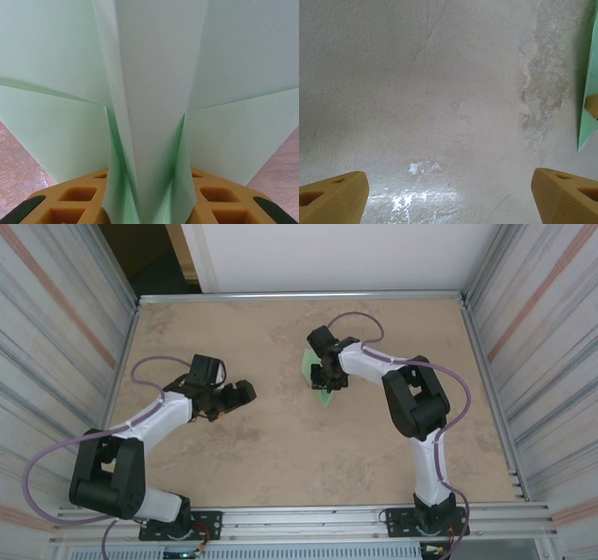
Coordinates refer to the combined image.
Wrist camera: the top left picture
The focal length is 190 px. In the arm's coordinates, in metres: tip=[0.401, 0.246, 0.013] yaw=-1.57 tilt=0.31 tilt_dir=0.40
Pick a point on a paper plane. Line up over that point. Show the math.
Paper plane: at (153, 60)
Spot straight below the gripper: (149, 174)
Error right in the image ≈ 0.002 m
Error up in the image ≈ 0.054 m
Image right, in the arm's axes = (cos(yaw), sin(yaw)) = (cos(-1.57), sin(-1.57)) = (0.001, -1.000)
Image up, in the arm's axes = (-sin(yaw), cos(yaw)) = (1.000, 0.001)
Move = error right · image right + error up · image up = 0.002 · (0.001, -1.000) + 0.054 · (1.000, 0.001) = (0.054, -0.002) m
Target = tip + move = (0.401, 0.246) + (0.054, -0.002) = (0.455, 0.244) m
Length of the move = √(0.054² + (-0.002)²) = 0.054 m
Lined up already (within 0.02 m)? 0.054 ≥ 0.02, so no
